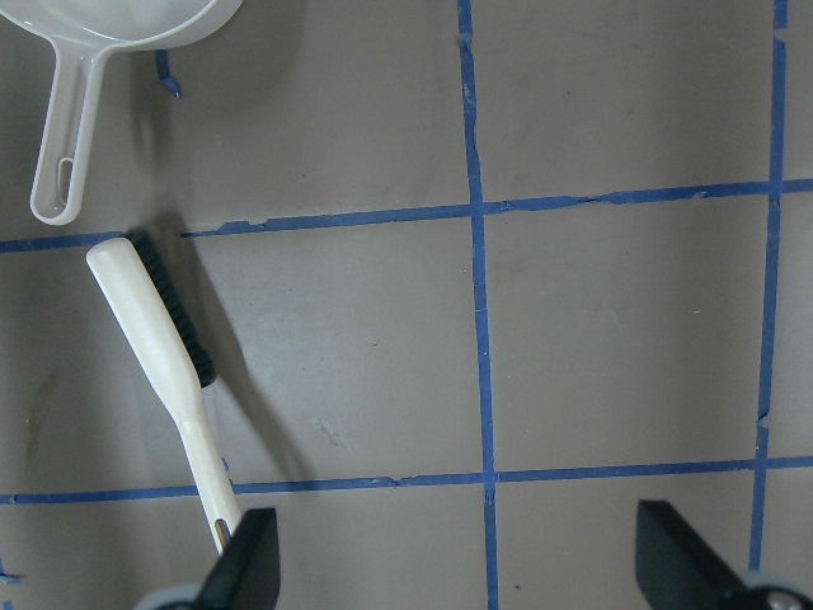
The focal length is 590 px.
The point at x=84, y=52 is 6.1 centimetres above the table.
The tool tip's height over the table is 34.7 centimetres.
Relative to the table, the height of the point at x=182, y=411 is 5.7 centimetres.
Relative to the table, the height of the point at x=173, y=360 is 5.5 centimetres.
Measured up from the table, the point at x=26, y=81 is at 0.0 centimetres.
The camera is 49.3 centimetres above the table.
